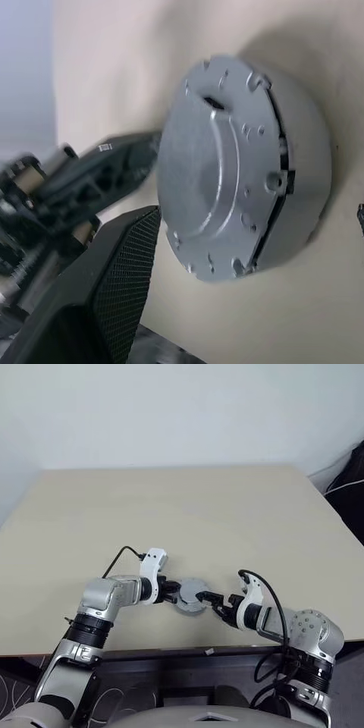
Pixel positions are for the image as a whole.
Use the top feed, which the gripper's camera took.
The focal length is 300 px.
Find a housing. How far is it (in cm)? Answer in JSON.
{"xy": [304, 159], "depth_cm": 8.9}
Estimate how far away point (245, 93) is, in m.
0.093
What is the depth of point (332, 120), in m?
0.107
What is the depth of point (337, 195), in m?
0.106
